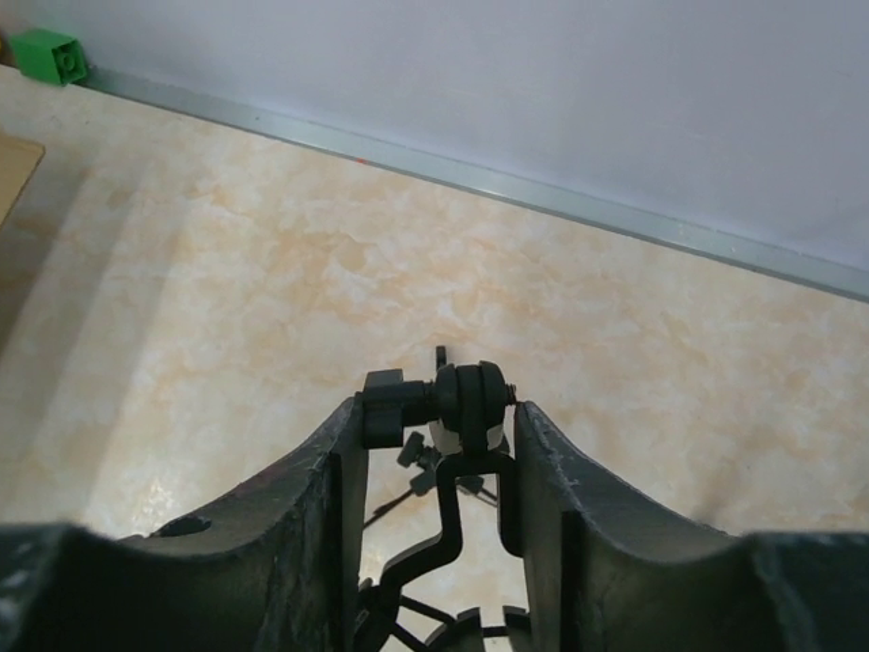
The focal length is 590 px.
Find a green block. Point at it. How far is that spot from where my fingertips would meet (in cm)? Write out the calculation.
Where the fingertips would meet: at (445, 411), depth ≈ 14.9 cm
Green block: at (49, 53), depth ≈ 48.8 cm
Ahead = object depth − fingertip depth = 48.8 − 14.9 = 33.9 cm
Right of the fingertips ≈ -34.2 cm
Down from the fingertips ≈ -25.3 cm
Total distance = √(ahead² + right² + down²) = √(33.9² + (-34.2)² + (-25.3)²) = 54.4 cm
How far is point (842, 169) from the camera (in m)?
0.40
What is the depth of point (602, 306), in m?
0.46
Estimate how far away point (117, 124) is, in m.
0.50
